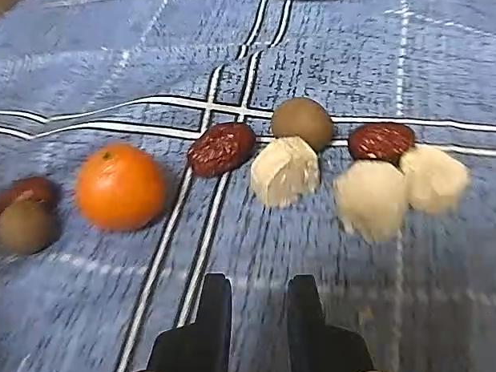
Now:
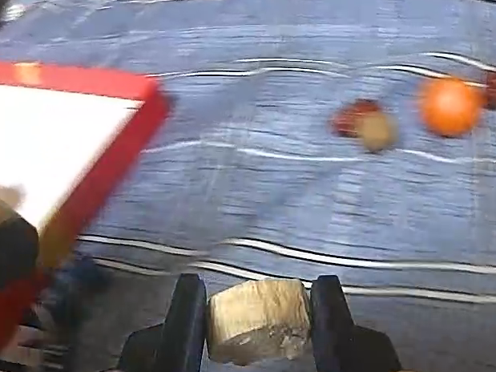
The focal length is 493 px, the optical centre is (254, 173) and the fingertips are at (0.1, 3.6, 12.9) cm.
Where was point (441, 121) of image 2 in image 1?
[97, 214]
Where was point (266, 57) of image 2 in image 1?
out of view
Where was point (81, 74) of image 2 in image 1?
out of view
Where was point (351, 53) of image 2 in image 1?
[68, 95]
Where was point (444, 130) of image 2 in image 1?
[105, 227]
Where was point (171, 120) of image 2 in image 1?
out of view
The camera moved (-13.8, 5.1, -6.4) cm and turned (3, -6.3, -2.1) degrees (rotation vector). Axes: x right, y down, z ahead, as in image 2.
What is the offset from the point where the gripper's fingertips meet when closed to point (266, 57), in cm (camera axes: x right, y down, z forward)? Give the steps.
Match in image 1: out of view, so can't triangulate
Depth ≈ 34.9 cm
Right of the camera ≈ 0.9 cm
Down from the camera ≈ -8.4 cm
Offset = (right, down, depth) − fingertips = (0.9, -8.4, 34.9) − (0.1, 3.6, 12.9) = (0.8, -12.0, 22.0) cm
Between the fingers? no
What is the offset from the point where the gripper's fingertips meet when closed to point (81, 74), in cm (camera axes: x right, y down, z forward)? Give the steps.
Match in image 1: out of view, so can't triangulate
Depth ≈ 33.4 cm
Right of the camera ≈ -12.4 cm
Down from the camera ≈ -7.1 cm
Offset = (right, down, depth) − fingertips = (-12.4, -7.1, 33.4) − (0.1, 3.6, 12.9) = (-12.5, -10.7, 20.5) cm
Between the fingers? no
